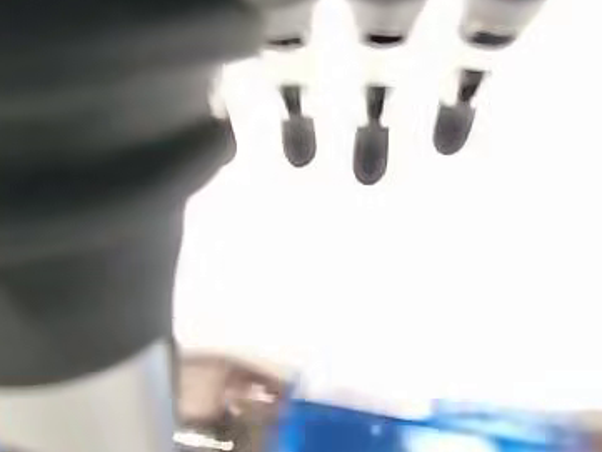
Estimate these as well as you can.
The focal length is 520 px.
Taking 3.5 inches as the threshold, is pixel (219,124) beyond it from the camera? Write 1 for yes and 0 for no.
0

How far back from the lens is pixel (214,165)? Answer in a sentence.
In this image, the depth of pixel (214,165) is roughly 2.4 inches.

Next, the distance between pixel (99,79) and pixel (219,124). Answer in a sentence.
As the crow flies, pixel (99,79) to pixel (219,124) is 0.6 inches.

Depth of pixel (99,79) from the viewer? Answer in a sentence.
The photo places pixel (99,79) at a depth of 1.9 inches.

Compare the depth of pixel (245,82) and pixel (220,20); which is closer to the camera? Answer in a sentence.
Between pixel (245,82) and pixel (220,20), the one that comes first in depth is pixel (220,20).

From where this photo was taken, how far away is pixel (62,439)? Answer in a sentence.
Pixel (62,439) lies at roughly 2.6 inches from the camera.

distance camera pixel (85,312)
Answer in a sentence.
Along the camera's viewing axis, pixel (85,312) is 2.4 inches out.

